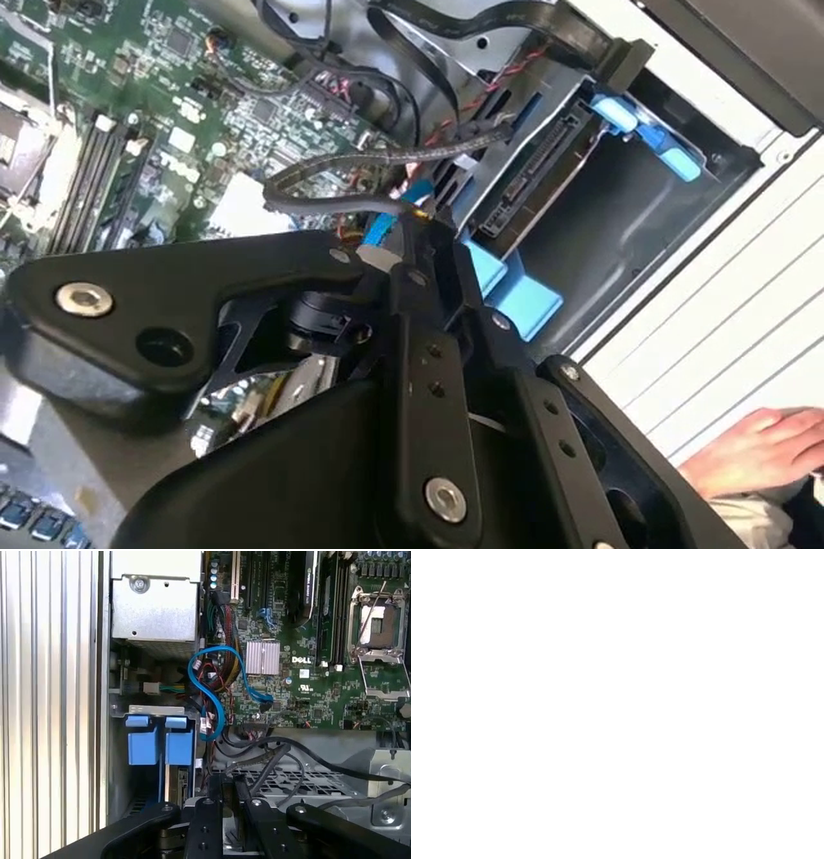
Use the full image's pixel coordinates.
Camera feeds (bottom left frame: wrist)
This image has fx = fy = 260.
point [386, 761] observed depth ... 10.6 in
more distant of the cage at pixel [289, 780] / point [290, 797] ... the cage at pixel [289, 780]
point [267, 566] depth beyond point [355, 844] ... 9.5 in
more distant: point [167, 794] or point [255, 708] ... point [255, 708]
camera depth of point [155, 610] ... 7.4 in
